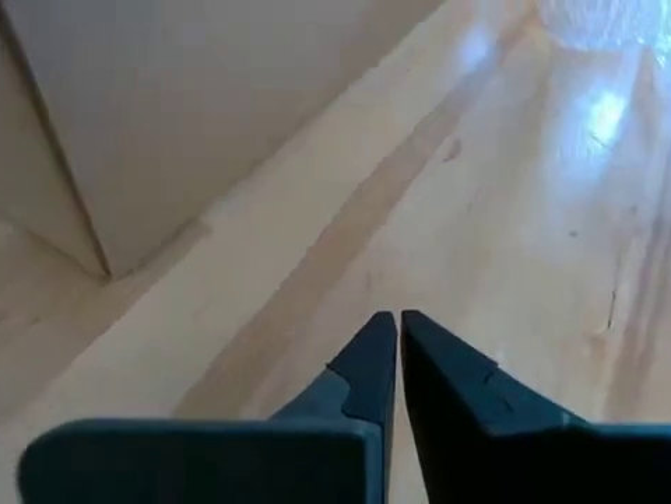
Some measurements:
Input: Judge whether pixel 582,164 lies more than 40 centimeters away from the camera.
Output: No.
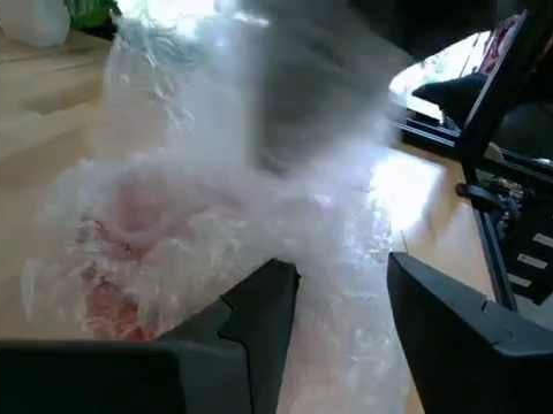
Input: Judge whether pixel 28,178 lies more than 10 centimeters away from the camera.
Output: Yes.
